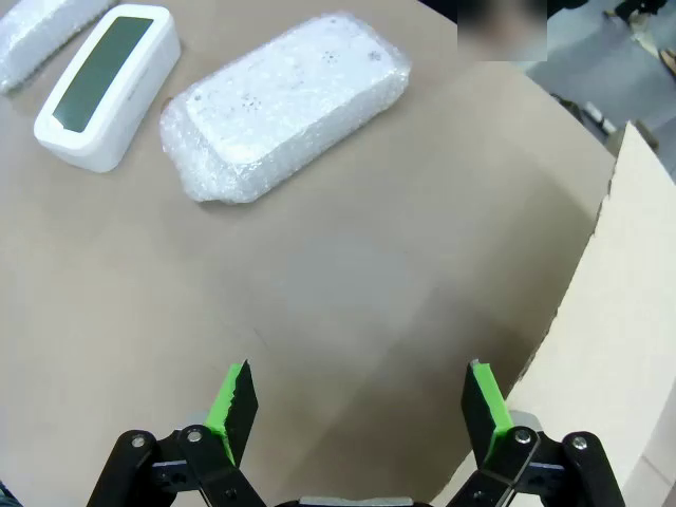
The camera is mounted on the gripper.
Find how much deeper the point at (547, 246) is than the point at (627, 426) in this image. Answer in centimetres. A rough figure will do. around 14 cm
Find how much deeper the point at (236, 219) is than the point at (616, 283) in this image. Answer in centimetres. A rough figure will do. around 11 cm
How far is the point at (547, 246) from the point at (236, 219) in centimetres? A rough figure will do. around 24 cm
